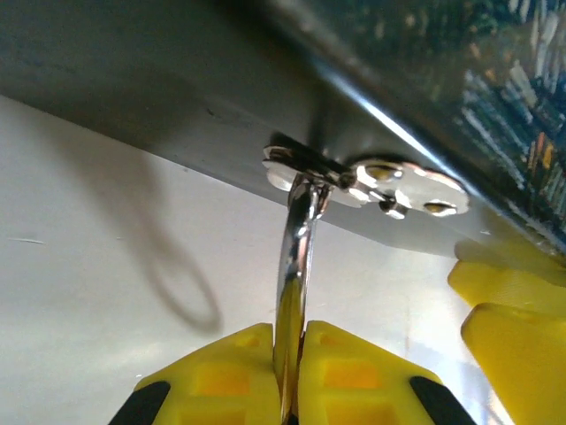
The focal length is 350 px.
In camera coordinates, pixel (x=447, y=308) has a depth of 225 millimeters.
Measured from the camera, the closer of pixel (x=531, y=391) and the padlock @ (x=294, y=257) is the padlock @ (x=294, y=257).
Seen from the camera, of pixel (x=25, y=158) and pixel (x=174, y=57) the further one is pixel (x=25, y=158).
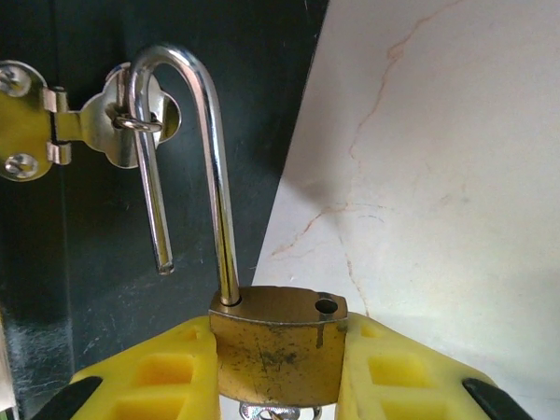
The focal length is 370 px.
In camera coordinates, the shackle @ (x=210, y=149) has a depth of 69 millimeters.
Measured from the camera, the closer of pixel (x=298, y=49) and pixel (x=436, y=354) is pixel (x=436, y=354).
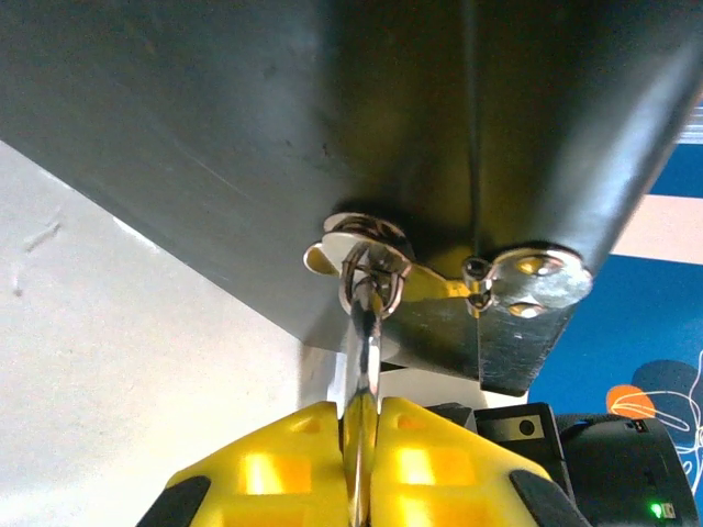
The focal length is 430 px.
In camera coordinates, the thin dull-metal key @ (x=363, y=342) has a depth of 70 millimeters.
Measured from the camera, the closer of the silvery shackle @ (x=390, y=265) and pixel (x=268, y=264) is the silvery shackle @ (x=390, y=265).
